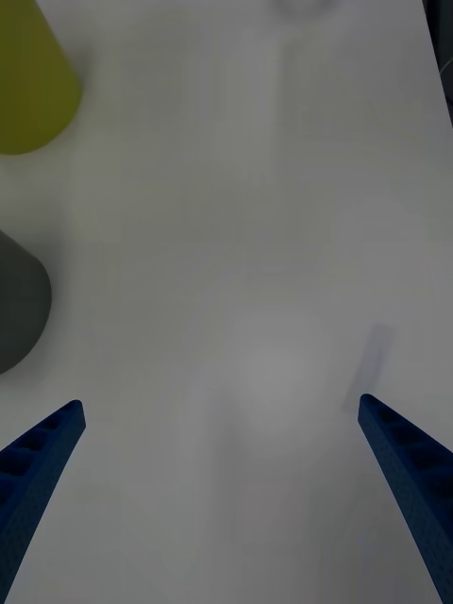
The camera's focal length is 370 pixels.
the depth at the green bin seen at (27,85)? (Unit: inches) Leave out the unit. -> 16.8
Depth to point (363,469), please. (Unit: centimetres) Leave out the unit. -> 30.4
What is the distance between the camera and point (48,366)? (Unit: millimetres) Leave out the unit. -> 400
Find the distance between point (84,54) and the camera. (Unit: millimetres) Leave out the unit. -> 534
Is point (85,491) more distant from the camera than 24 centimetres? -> Yep
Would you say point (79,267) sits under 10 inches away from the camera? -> Nope
